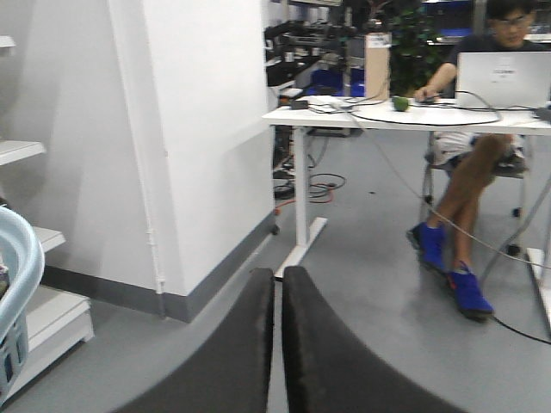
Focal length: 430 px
[request] please estimate depth for the spot at (546, 364)
[centimetres] Round it. Leave out the unit.
[reply] 141
[request] Check: the spot at (495, 27) nearer than 100 centimetres to camera? (yes/no)
[reply] no
[request] The spot at (33, 118) — depth? [centimetres] Round it. Leave out the unit.
[reply] 156
[request] What's the depth of the spot at (310, 391) in this frame? [centimetres] Round it. Leave out the unit.
[reply] 6
[request] Which has the lower depth value, the spot at (387, 251) or the spot at (325, 373)?
[reply] spot at (325, 373)
[request] Now find how far the spot at (325, 373) is from the spot at (227, 223). [centimetres] Round it. Leave out the unit.
[reply] 182
[request] Depth estimate for the spot at (227, 223), please. [centimetres] Round it. Leave out the unit.
[reply] 187
